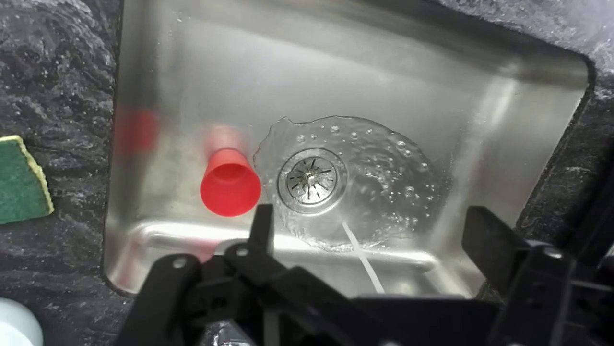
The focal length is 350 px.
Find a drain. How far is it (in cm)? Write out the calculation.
Pixel: (312, 179)
Edge pixels: (278, 180), (346, 180)
Apparent size = 346 − 278 = 68 px
True size ≈ 11.0 cm
Depth = focal length × true size ÷ apparent size = 350 × 11.0 ÷ 68 = 56.6 cm
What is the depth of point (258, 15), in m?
0.444
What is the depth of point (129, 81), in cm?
37.4
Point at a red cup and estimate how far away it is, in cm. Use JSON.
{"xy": [231, 188], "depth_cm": 51.3}
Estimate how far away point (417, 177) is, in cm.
59.0
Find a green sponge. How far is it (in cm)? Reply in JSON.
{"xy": [26, 203], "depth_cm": 32.9}
